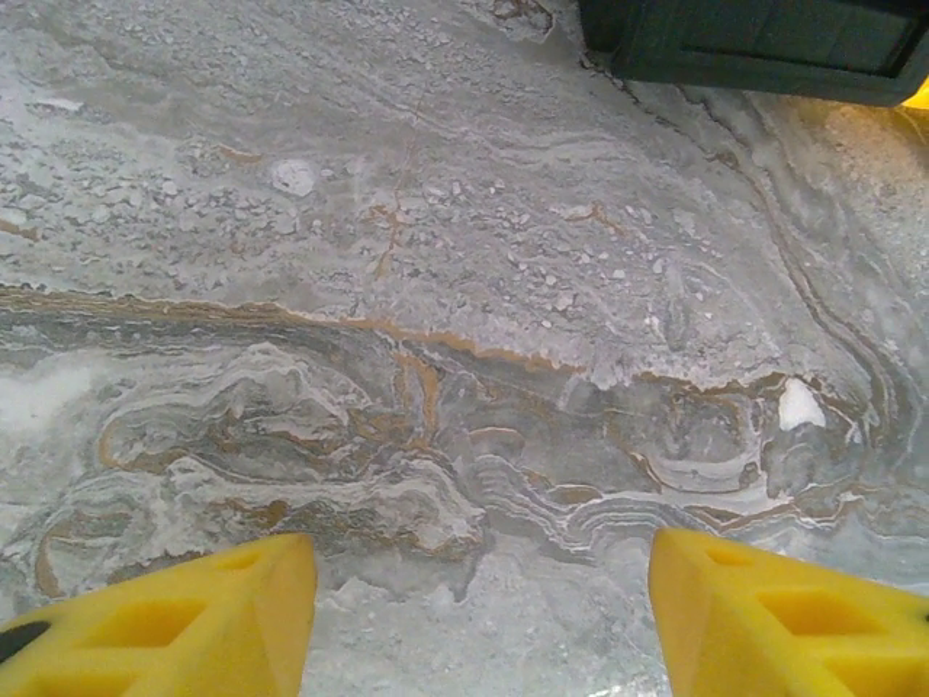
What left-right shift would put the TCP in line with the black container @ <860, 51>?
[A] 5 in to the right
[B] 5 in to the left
A
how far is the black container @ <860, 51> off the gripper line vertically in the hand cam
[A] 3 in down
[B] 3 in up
B
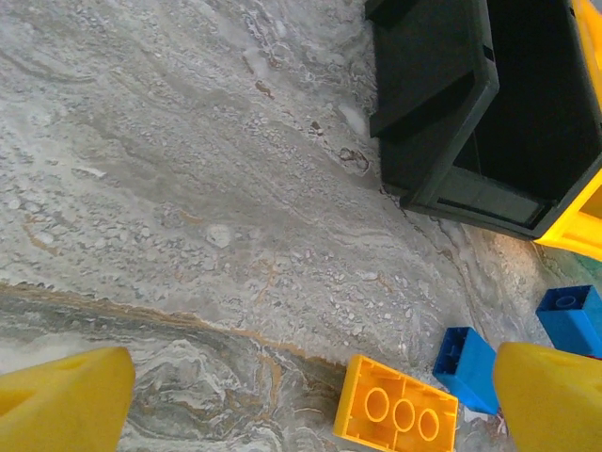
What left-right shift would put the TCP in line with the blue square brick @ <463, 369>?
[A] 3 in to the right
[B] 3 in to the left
A
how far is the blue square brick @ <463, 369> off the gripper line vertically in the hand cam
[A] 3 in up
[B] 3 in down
B
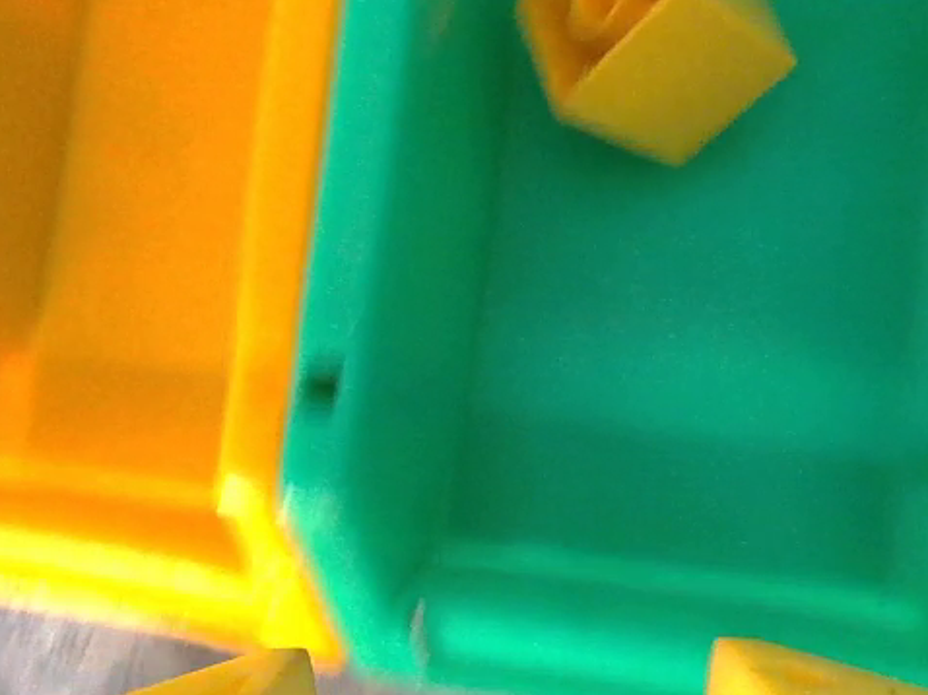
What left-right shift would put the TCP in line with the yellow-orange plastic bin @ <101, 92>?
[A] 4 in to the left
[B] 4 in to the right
A
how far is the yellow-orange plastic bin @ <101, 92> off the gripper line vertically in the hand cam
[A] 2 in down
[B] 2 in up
B
